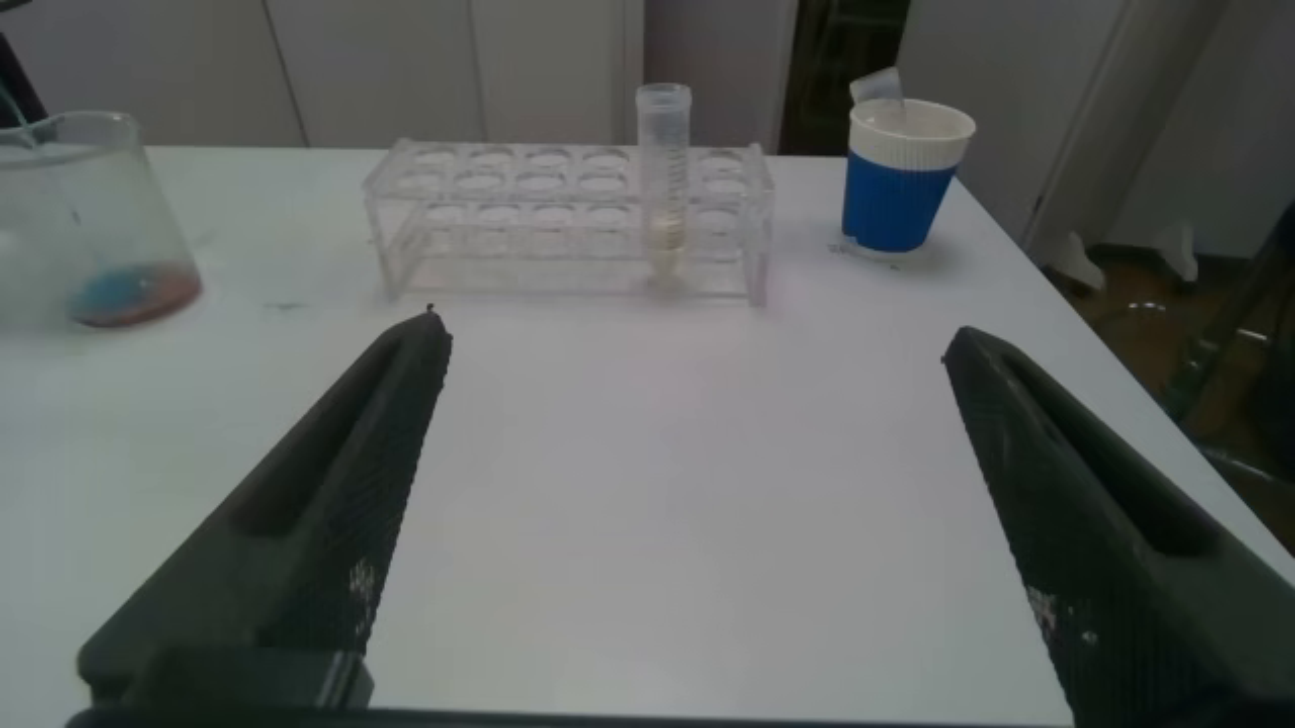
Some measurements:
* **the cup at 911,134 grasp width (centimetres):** 6.1
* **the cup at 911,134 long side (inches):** 4.0
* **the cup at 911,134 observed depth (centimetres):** 43.3
